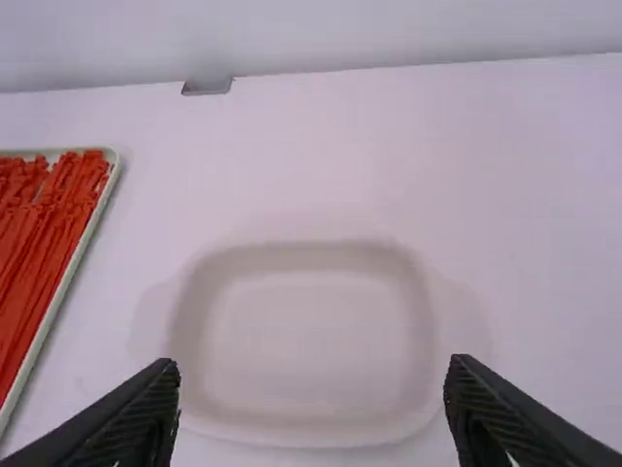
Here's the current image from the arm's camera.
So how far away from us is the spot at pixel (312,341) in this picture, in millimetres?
287

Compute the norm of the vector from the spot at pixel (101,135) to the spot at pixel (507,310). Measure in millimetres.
471

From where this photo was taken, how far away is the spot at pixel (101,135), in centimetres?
45.6

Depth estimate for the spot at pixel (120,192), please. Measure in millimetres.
401

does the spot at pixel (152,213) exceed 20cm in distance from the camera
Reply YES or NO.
YES

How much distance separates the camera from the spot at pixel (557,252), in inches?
11.9

